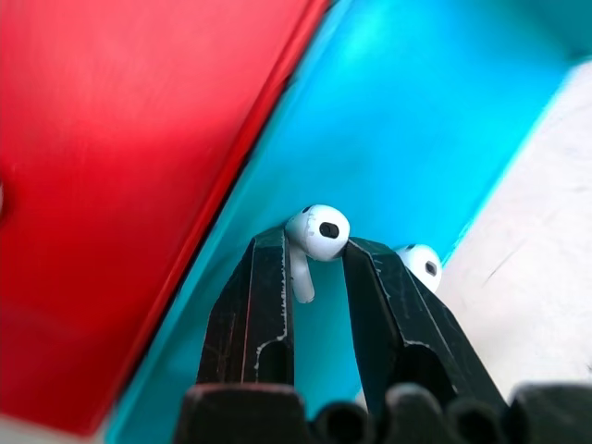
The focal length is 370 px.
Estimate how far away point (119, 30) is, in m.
0.086
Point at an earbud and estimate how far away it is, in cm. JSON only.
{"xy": [422, 261], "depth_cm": 11.0}
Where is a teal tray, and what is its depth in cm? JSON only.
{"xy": [410, 106], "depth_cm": 10.9}
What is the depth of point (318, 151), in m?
0.103
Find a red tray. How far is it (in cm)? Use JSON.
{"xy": [139, 102], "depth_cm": 9.0}
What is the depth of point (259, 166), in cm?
9.8
